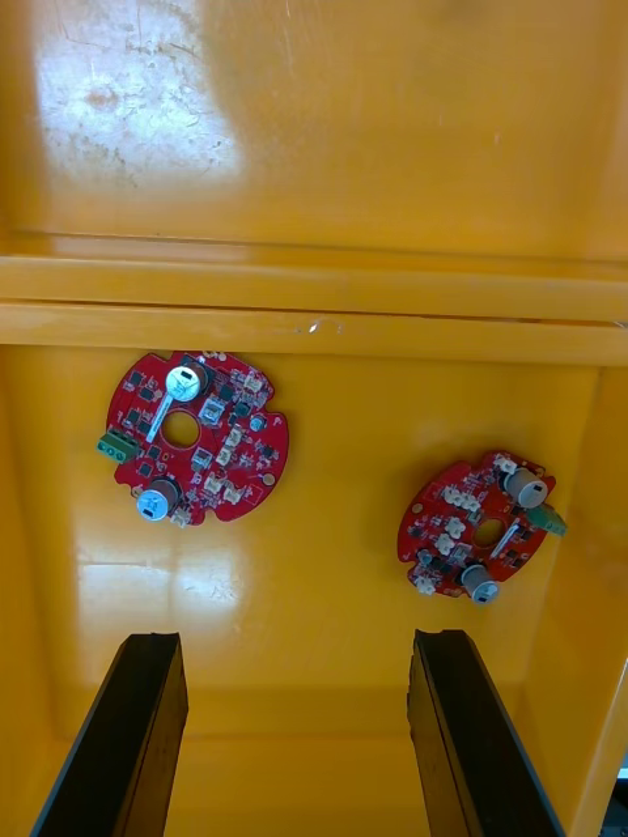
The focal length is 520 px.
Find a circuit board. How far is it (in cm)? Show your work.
Pixel: (236, 454)
Endpoints: (117, 387), (277, 482)
Apparent size = sqrt((277 - 117)^2 + (482 - 387)^2) = 186 px
Actual size ≈ 9.2 cm
Depth = focal length * actual size / apparent size = 520 * 9.2 / 186 = 25.7 cm
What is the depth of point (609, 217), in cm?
23.9
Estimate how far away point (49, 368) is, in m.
0.251
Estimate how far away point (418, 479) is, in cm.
27.8
